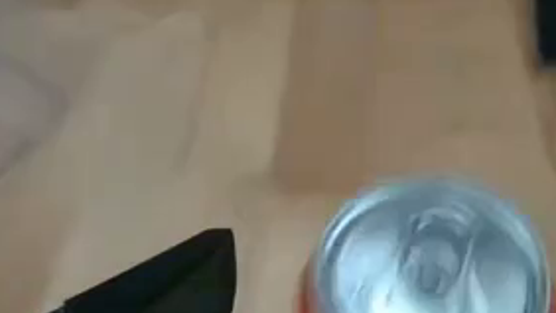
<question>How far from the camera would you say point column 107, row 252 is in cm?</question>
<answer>In camera coordinates, point column 107, row 252 has a depth of 30.8 centimeters.</answer>
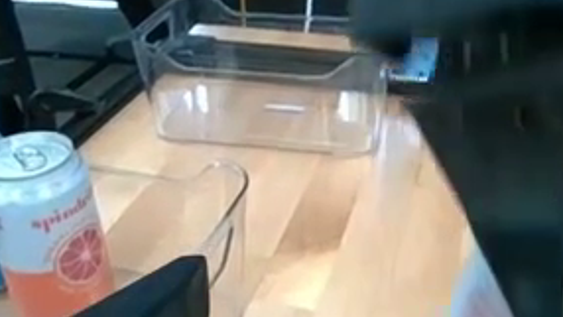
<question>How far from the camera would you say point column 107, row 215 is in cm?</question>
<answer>In camera coordinates, point column 107, row 215 has a depth of 54.9 centimeters.</answer>
